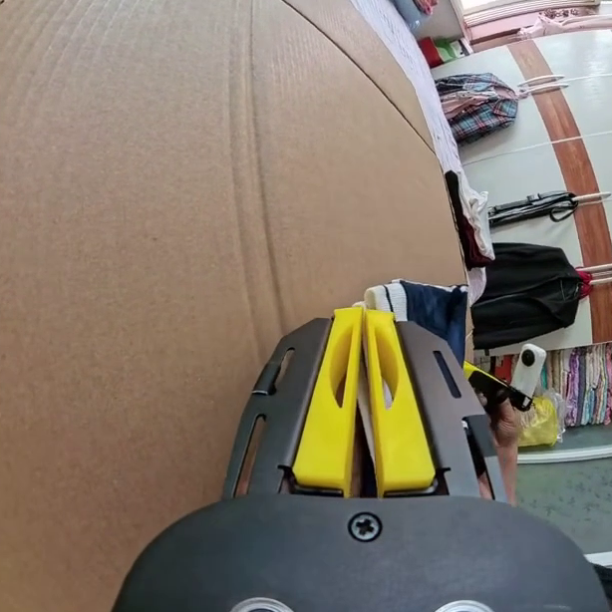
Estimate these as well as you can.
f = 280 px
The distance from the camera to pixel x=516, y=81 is 1381 millimeters.
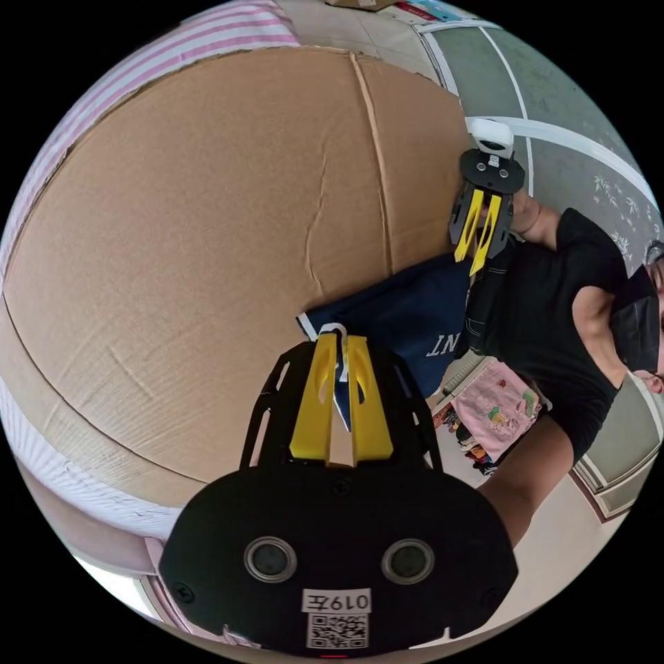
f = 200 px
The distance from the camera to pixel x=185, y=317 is 141 millimeters.
